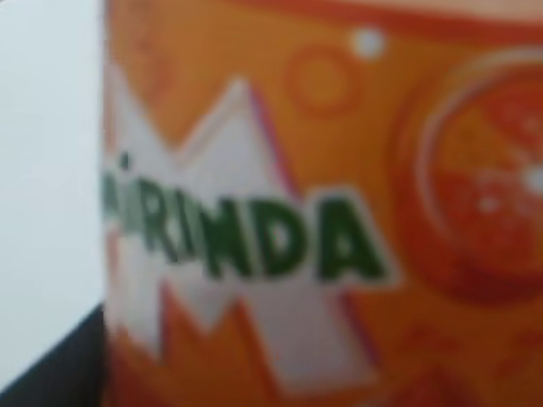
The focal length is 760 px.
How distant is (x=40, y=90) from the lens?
42.0 centimetres

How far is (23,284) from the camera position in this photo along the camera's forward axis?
0.910 feet

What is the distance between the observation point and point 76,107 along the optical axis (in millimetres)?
404

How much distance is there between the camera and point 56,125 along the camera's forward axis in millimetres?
385

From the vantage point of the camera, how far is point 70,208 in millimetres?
321

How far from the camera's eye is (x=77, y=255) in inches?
11.60

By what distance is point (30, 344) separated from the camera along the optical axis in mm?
253
